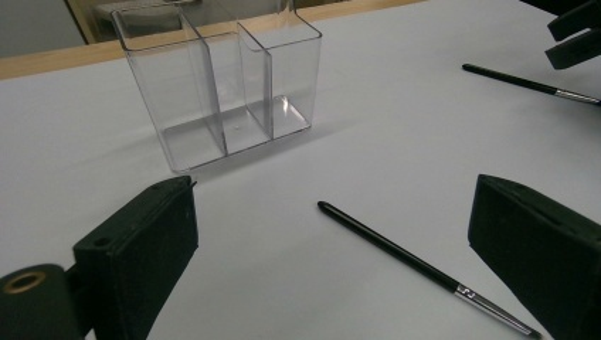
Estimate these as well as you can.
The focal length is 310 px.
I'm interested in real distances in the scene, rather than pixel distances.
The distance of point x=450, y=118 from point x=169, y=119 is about 25.7 centimeters.
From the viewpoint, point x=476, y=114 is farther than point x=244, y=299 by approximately 13.4 centimeters.
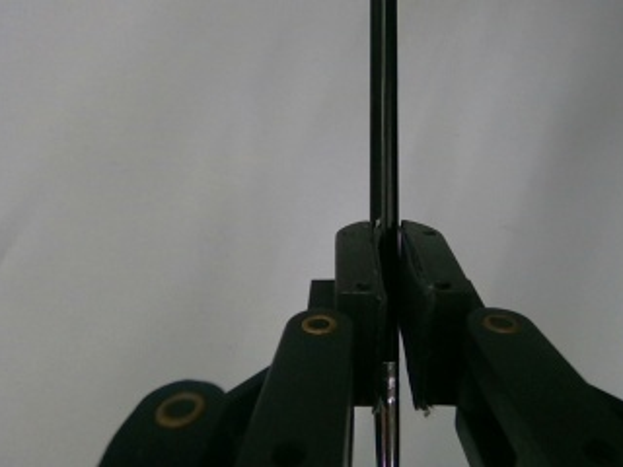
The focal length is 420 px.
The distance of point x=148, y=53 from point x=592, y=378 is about 27.3 centimeters.
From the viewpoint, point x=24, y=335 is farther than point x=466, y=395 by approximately 12.9 centimeters.
